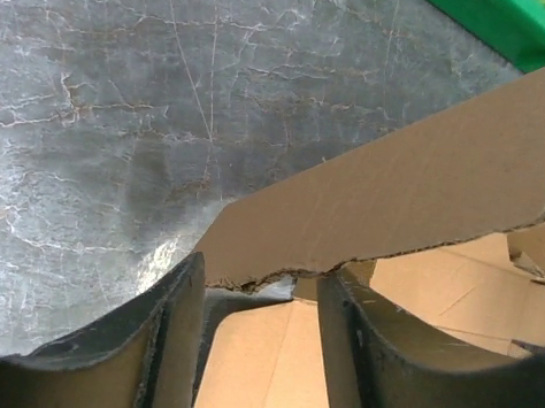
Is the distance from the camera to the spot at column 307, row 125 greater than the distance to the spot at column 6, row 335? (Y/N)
Y
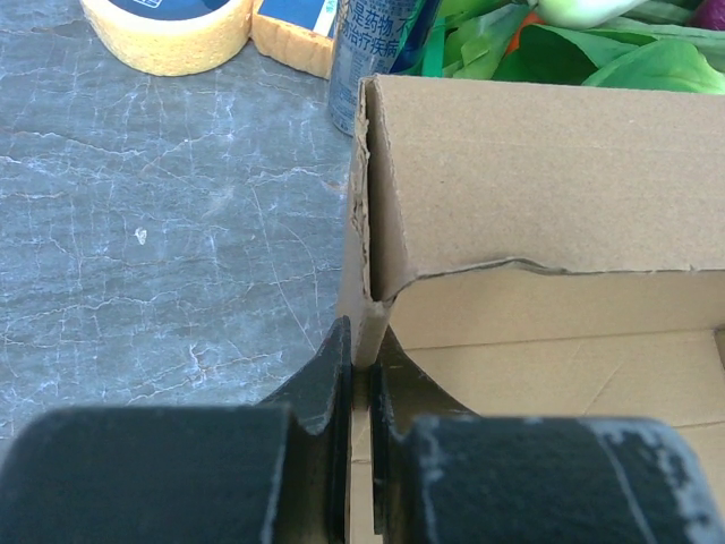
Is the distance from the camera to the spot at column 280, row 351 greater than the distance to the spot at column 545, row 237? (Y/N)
Y
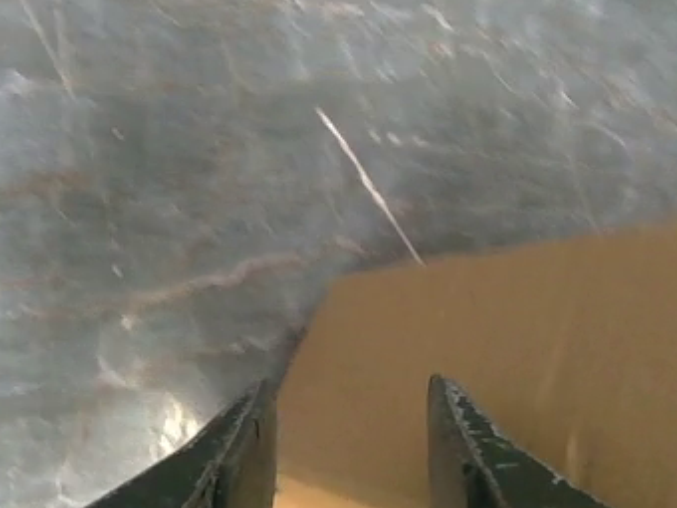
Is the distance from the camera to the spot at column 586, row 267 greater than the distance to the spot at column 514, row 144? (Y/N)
N
